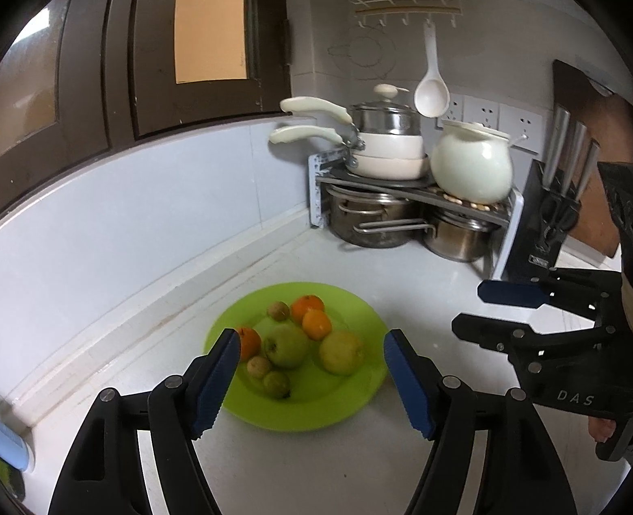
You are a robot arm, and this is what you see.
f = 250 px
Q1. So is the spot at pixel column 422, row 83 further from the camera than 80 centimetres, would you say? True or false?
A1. false

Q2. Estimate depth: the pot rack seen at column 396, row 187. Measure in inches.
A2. ~15.9 inches

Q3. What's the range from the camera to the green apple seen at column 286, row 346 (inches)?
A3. ~9.5 inches

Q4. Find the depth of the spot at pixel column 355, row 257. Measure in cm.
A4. ~46.1 centimetres

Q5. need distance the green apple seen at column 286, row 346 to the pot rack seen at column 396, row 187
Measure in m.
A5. ~0.317 metres

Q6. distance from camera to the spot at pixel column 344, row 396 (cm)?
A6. ~22.0 centimetres

